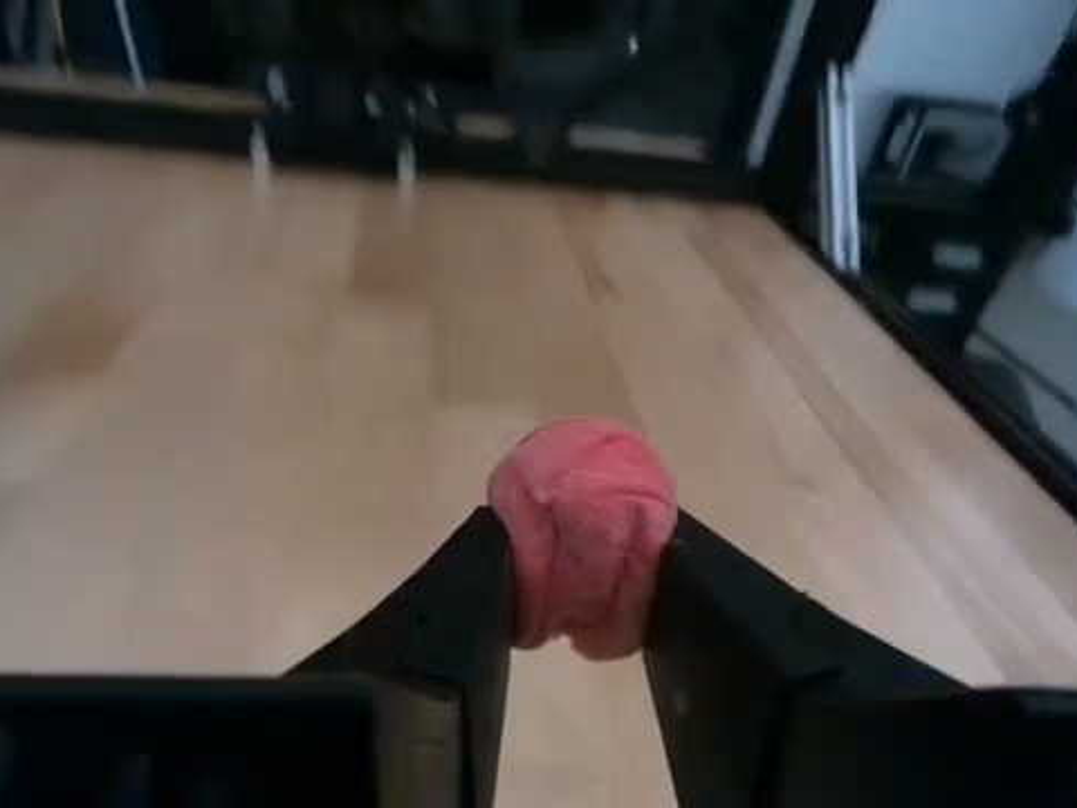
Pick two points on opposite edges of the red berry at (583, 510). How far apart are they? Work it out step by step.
Physical size ≈ 3.2 cm
Edges: (566, 421), (613, 659)
Size in pixels = sqrt((613 - 566)^2 + (659 - 421)^2) = 243 px
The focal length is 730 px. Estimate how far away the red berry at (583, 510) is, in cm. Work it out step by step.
Distance = focal length * physical size / size in pixels = 730 * 3.2 / 243 = 9.6 cm
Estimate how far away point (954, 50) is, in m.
0.59
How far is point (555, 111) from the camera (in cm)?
53.9
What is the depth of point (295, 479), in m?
0.27
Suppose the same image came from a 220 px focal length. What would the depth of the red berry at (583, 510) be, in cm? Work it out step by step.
Distance = focal length * physical size / size in pixels = 220 * 3.2 / 243 = 2.9 cm
